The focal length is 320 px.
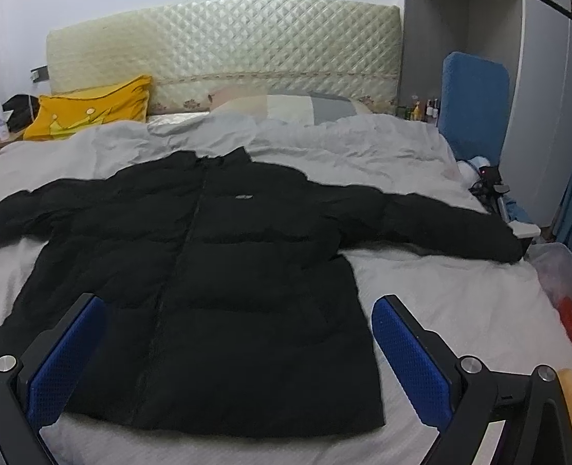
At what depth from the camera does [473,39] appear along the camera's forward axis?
117.4 cm

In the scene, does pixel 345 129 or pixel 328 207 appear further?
pixel 345 129

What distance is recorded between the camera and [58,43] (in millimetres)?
1062

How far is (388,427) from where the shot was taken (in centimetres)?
32.7

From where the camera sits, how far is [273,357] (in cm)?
34.9

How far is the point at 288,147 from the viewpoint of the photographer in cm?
91.3

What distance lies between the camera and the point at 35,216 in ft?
1.710

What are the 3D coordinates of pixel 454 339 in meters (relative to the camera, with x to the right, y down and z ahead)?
(0.273, 0.172, 0.433)

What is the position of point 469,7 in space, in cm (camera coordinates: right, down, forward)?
(101.1, -108.6, 110.4)

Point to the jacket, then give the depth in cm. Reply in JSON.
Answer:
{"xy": [219, 289], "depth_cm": 44.1}

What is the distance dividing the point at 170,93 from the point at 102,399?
1356mm

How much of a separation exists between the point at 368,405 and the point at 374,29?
4.745 ft

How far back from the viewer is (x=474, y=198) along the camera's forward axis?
78.1cm

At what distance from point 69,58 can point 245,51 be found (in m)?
0.907

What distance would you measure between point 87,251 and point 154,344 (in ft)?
0.863

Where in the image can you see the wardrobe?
(548, 68)

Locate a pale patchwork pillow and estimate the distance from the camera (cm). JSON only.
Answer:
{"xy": [286, 107], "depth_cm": 110.9}

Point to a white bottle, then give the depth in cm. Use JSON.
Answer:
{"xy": [1, 122], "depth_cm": 99.0}

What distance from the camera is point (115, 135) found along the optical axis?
888 mm

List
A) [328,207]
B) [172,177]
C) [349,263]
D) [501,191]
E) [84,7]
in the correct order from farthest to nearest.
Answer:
[84,7] → [501,191] → [172,177] → [328,207] → [349,263]

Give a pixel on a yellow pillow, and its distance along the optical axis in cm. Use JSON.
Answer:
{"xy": [91, 114], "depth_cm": 111.6}
